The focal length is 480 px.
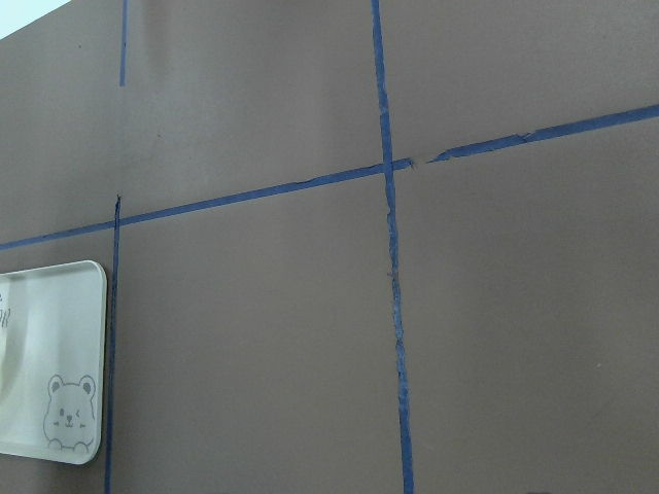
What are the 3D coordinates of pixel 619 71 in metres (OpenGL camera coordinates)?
(0.241, 0.145, -0.395)

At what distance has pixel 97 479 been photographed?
0.61 meters

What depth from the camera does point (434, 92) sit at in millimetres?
469

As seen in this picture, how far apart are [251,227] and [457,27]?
302 mm

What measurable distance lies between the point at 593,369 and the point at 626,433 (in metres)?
0.05

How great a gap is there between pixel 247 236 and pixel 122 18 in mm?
435

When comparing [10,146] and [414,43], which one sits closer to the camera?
[414,43]

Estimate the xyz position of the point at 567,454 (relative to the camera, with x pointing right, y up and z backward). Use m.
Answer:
(0.187, -0.165, -0.375)

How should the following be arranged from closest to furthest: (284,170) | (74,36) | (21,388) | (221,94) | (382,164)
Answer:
(382,164) < (284,170) < (221,94) < (21,388) < (74,36)

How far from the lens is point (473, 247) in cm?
43.1

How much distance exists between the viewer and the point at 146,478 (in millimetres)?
573

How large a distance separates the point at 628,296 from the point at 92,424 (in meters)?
0.64

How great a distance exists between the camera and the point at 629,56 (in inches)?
15.49

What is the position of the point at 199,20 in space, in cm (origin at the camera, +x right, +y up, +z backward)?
(-17.7, 30.4, -64.1)

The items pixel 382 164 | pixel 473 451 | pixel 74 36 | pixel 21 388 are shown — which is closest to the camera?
pixel 473 451

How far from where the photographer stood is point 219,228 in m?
0.57

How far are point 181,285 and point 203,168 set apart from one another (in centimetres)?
14.9

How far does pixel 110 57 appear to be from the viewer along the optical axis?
2.367ft

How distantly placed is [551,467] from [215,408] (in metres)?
0.35

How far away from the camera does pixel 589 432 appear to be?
37.0 cm

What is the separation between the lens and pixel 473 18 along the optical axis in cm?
46.1

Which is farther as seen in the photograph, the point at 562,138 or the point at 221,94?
the point at 221,94

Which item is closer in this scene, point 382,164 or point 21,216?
point 382,164
